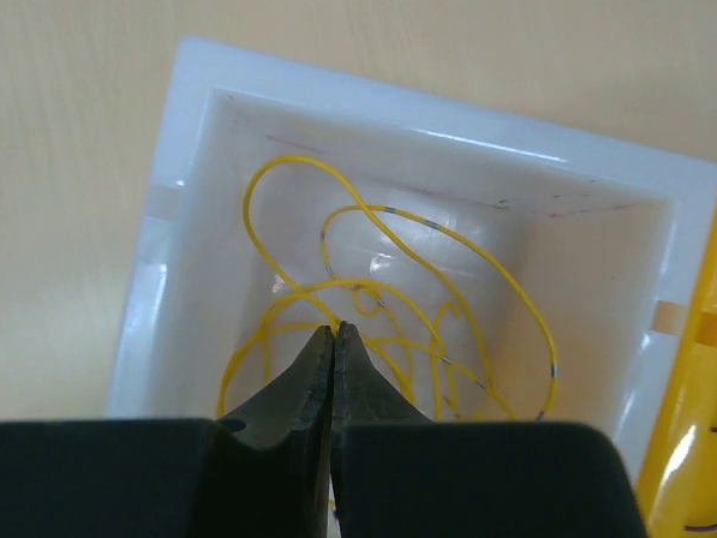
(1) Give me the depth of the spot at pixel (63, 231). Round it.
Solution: I'd estimate 18 cm.
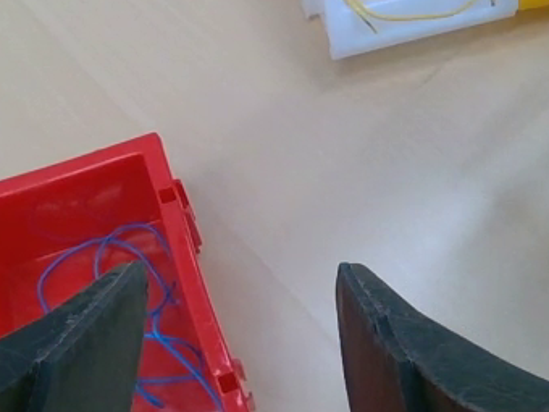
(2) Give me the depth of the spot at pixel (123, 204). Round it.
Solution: I'd estimate 33 cm.
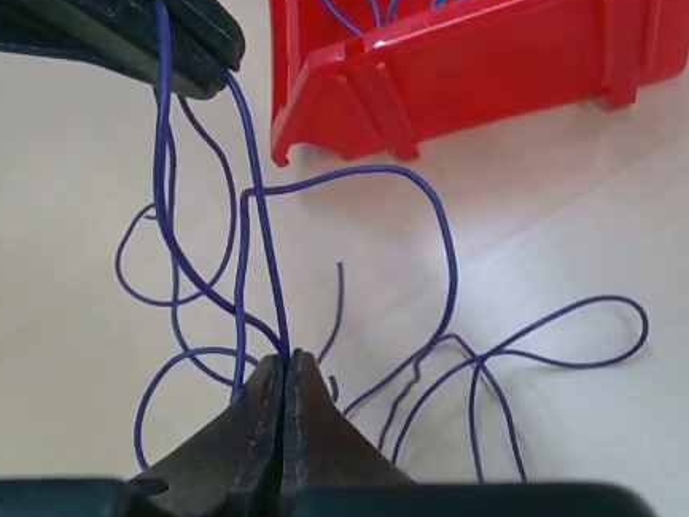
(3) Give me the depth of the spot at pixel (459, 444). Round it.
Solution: I'd estimate 24 cm.
